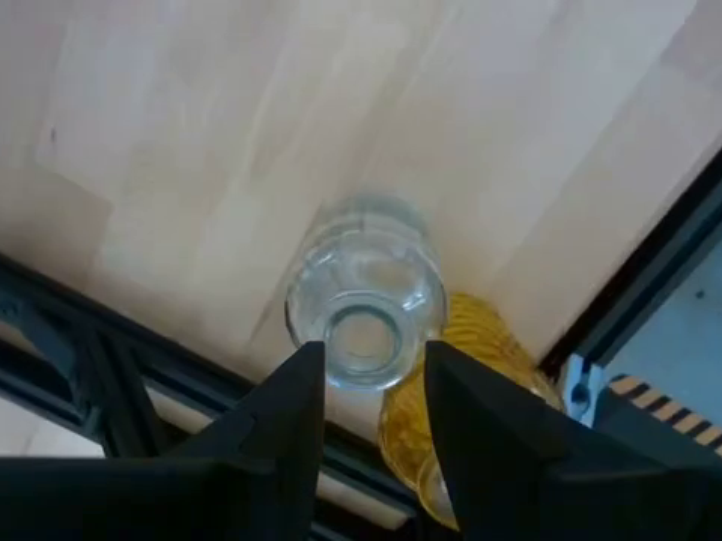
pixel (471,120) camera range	22.3 centimeters
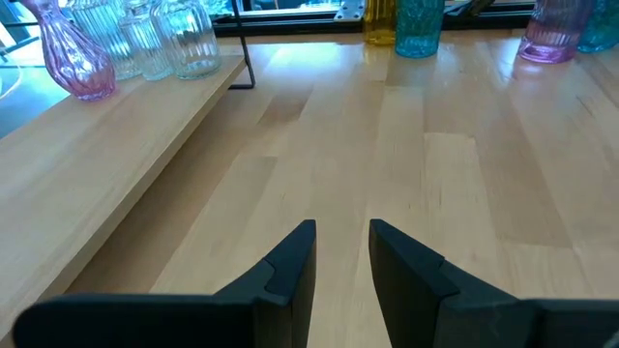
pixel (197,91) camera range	34.8 centimeters
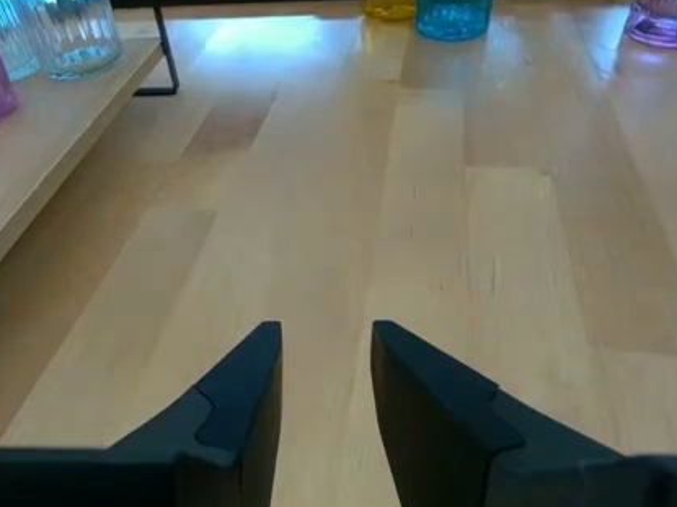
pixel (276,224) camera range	29.8 centimeters
